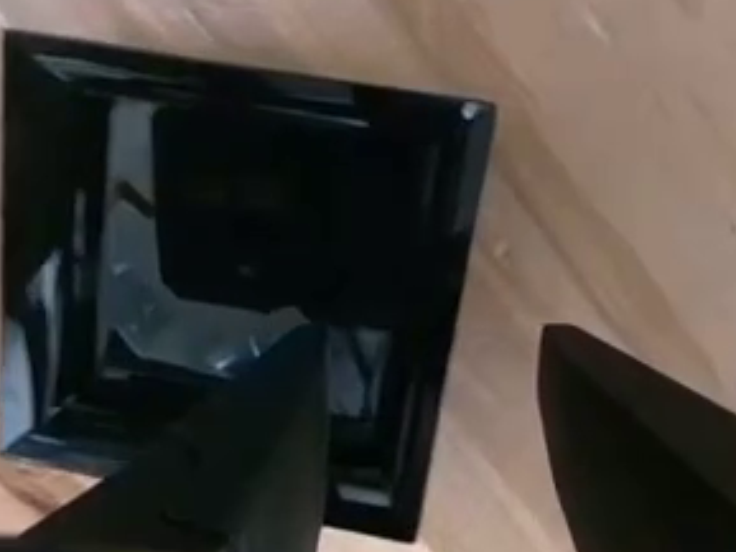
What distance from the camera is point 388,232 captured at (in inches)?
4.47

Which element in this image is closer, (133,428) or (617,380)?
(617,380)

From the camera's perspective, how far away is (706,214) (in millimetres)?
112

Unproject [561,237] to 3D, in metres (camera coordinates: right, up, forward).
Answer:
(0.027, 0.005, 0.115)

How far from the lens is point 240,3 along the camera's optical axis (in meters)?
0.11

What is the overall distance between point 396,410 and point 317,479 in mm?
29

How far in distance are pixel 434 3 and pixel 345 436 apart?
63 millimetres

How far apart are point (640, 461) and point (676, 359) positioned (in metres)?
0.05

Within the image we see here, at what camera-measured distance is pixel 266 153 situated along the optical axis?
0.11 meters

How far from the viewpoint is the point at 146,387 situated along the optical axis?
4.99 inches

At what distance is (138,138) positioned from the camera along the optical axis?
0.11 meters

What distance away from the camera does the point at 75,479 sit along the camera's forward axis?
0.460 ft

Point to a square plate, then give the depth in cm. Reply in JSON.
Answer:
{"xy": [205, 240], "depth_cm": 11.8}

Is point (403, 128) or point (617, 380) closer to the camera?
point (617, 380)

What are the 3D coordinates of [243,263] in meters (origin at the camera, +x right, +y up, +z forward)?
(-0.018, 0.002, 0.119)

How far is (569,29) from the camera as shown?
0.347ft

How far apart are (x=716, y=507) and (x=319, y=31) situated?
0.250 feet
